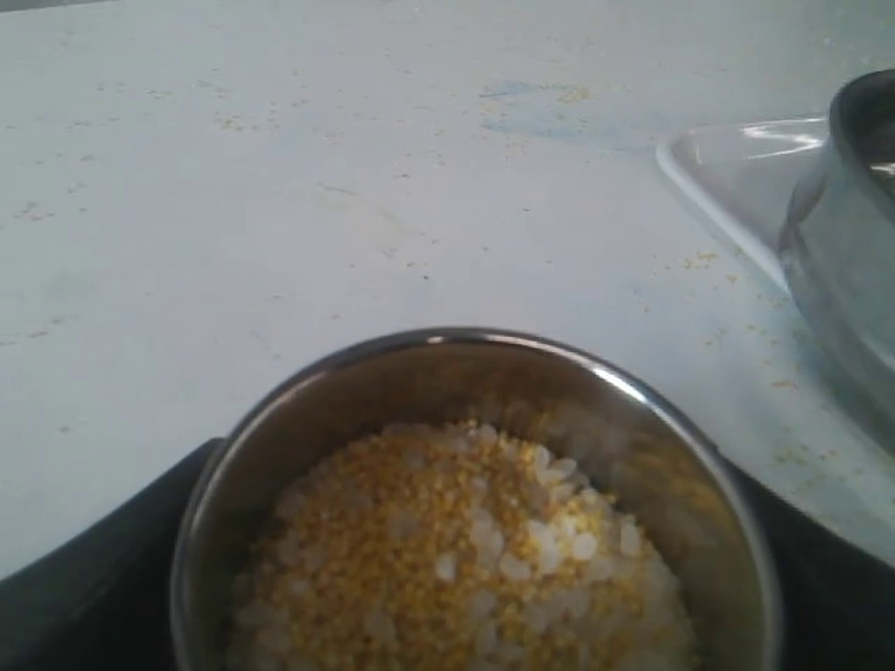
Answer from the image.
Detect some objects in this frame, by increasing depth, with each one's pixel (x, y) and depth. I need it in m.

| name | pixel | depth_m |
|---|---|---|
| gray metal bowl | [838, 236] | 0.195 |
| white plastic tray | [743, 178] | 0.298 |

